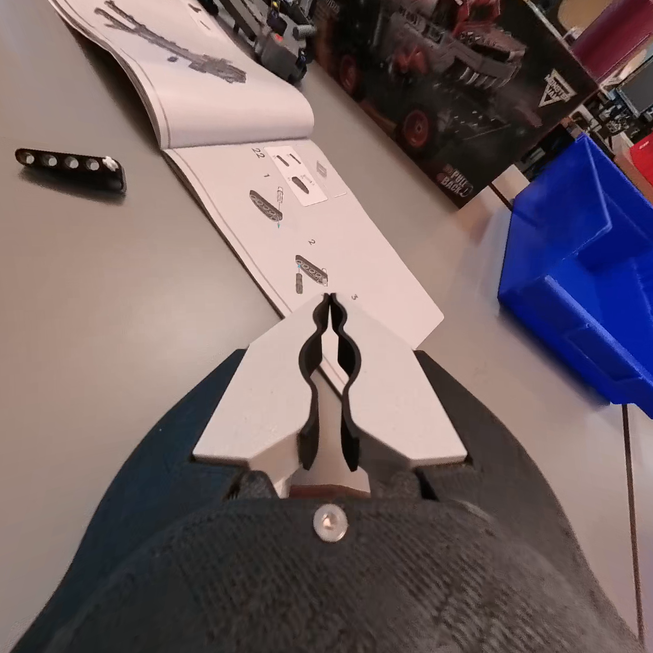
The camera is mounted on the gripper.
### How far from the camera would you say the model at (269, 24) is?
about 23 cm

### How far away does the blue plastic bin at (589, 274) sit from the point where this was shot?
about 46 cm

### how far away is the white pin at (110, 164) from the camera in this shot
about 14 cm

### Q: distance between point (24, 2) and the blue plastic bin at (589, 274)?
about 68 cm

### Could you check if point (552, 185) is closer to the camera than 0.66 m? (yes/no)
yes

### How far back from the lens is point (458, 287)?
about 27 cm

